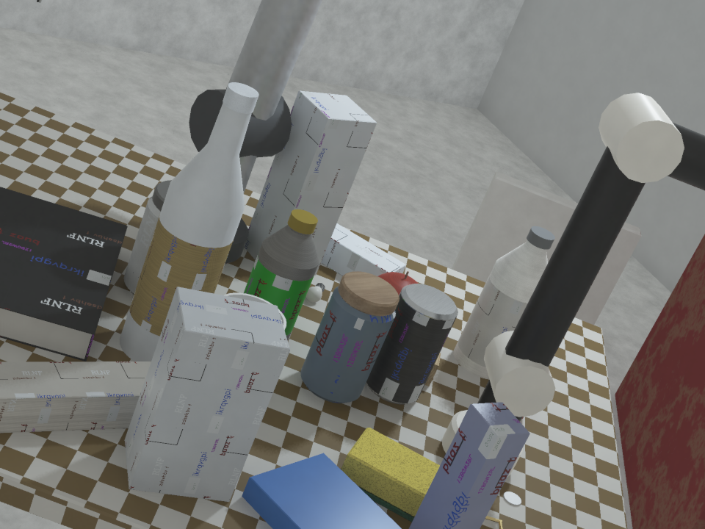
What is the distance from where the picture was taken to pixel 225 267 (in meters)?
1.464

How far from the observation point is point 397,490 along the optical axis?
116.0 cm

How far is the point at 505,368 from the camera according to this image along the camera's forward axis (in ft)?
4.001

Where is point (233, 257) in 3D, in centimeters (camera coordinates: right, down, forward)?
(-14.4, -0.8, 146.9)

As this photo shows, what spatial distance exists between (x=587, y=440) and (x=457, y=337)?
0.687 ft

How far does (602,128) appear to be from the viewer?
114.9cm

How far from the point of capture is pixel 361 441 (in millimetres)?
1191

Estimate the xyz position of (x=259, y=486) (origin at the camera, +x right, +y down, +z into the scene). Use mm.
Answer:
(-83, 199, 1094)

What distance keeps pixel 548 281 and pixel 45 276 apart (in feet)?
1.667

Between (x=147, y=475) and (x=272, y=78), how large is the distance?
50.3cm

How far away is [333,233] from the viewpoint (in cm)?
156.0

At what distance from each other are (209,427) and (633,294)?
2906 millimetres

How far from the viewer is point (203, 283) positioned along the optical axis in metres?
1.194

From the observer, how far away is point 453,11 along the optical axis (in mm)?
4510

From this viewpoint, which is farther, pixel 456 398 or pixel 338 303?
pixel 456 398

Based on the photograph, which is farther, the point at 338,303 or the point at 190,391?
the point at 338,303

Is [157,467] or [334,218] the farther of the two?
[334,218]
